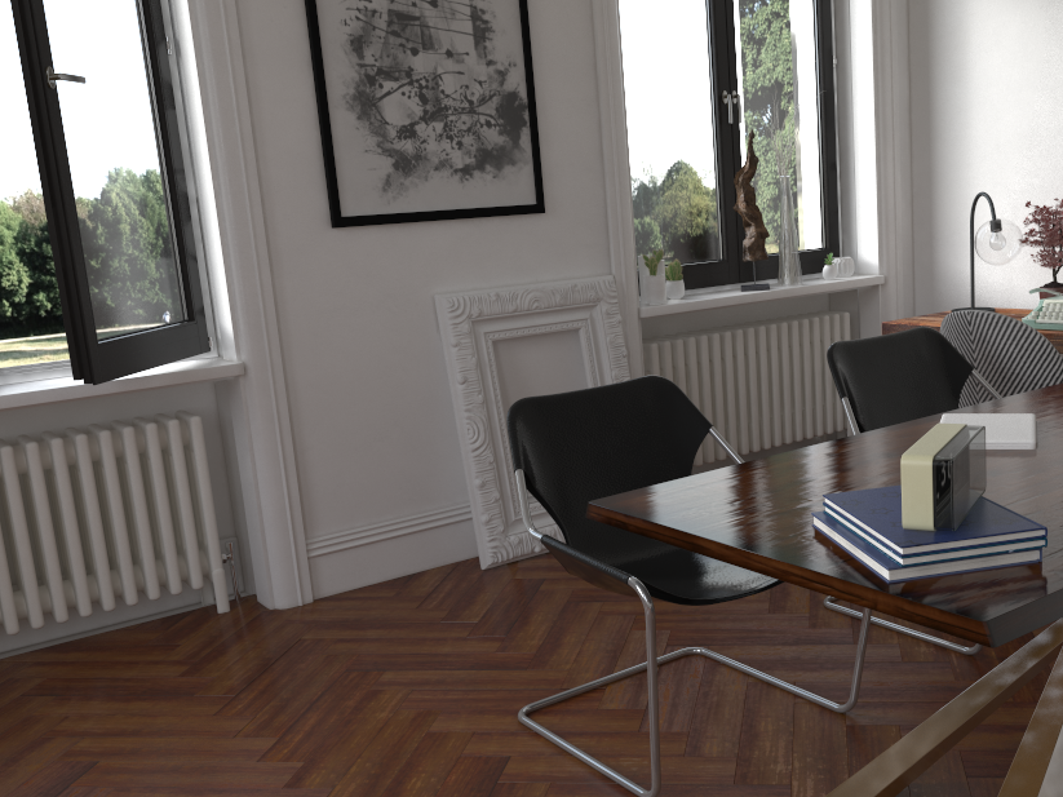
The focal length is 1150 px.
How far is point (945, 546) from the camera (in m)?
1.96
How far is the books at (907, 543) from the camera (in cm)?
195.9
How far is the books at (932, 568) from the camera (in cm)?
197.2
